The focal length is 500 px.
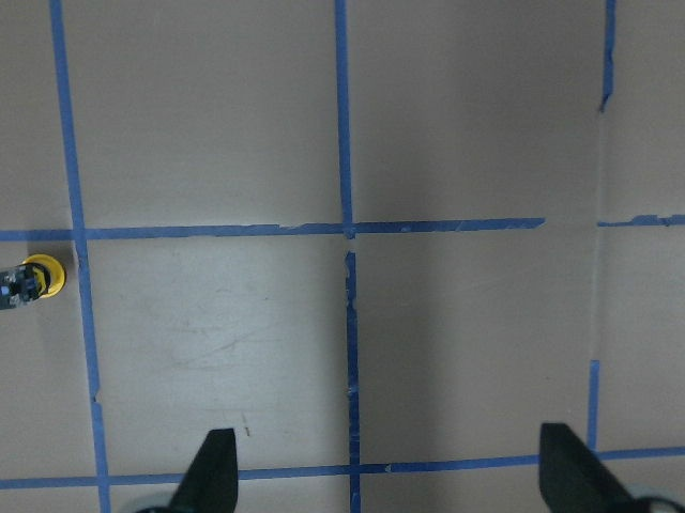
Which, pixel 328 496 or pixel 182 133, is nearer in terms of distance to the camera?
pixel 182 133

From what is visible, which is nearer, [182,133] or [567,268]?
[182,133]

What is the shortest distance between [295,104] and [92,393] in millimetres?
325

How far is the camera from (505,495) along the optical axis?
504 millimetres

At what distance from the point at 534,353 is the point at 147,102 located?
0.426m

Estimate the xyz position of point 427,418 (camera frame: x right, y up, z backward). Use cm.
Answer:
(8.1, -15.7, -48.7)

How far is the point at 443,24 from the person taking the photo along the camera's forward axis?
17.19 inches

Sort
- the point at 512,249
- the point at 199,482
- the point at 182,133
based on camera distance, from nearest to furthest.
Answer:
the point at 199,482
the point at 182,133
the point at 512,249

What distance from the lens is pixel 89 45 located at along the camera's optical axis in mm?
419

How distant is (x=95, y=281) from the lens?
0.447m

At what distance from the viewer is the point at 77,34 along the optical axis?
41.8cm

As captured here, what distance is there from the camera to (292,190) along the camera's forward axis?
0.447 metres

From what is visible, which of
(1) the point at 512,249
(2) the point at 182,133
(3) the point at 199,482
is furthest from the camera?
(1) the point at 512,249

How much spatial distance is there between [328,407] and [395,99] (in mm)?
294

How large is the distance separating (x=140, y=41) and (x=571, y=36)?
14.89 inches

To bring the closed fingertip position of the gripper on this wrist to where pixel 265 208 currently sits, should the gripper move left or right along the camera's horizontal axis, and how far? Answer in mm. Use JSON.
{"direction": "left", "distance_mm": 84}

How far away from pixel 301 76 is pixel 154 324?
0.853ft

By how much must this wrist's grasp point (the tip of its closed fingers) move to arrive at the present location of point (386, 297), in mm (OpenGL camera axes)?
(27, 21, -307)

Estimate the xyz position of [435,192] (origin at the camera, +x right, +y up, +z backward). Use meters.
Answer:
(0.082, 0.061, -0.456)

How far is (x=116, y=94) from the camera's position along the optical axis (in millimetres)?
426

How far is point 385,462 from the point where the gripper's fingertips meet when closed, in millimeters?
361

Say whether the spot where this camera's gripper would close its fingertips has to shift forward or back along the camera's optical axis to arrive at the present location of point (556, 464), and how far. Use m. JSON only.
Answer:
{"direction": "back", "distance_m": 0.027}

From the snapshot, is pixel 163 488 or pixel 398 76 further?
pixel 163 488

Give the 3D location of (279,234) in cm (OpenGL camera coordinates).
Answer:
(-6.0, 2.2, -45.2)

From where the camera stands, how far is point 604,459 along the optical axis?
0.506 metres

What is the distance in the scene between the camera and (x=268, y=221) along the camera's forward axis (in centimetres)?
45.0

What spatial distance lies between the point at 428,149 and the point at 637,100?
200mm
